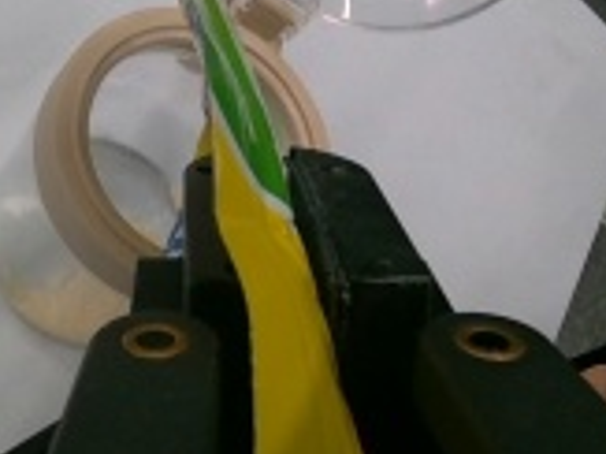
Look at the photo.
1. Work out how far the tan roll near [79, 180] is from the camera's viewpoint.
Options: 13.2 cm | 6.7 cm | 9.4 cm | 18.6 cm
18.6 cm
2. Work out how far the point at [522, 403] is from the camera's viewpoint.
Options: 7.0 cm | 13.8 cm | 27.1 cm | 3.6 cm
7.0 cm
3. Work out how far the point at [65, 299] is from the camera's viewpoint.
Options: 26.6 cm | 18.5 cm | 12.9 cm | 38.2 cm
26.6 cm
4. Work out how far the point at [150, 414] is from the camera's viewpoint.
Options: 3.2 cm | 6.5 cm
6.5 cm
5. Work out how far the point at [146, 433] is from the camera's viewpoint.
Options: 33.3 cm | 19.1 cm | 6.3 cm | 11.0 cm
6.3 cm
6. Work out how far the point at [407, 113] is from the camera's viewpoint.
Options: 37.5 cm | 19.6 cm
37.5 cm
